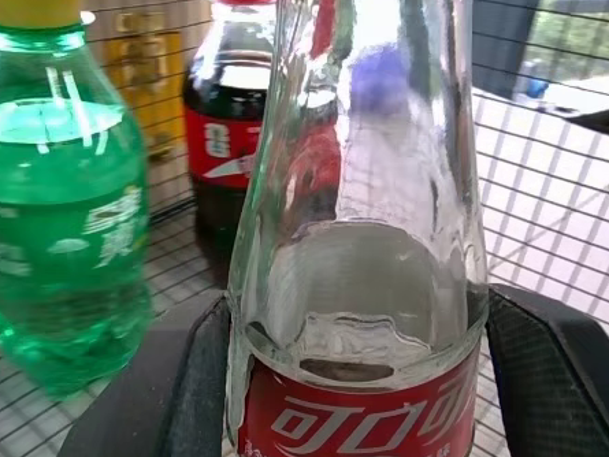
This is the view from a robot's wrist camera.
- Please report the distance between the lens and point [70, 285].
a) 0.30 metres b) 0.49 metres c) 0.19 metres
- c
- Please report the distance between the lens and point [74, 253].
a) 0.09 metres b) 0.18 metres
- b
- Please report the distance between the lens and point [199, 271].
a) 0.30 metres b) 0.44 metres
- a
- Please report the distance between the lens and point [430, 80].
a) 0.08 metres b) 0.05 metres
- a
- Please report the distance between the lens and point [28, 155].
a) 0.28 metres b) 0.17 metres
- b
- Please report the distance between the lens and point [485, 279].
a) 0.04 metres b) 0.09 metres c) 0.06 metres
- b
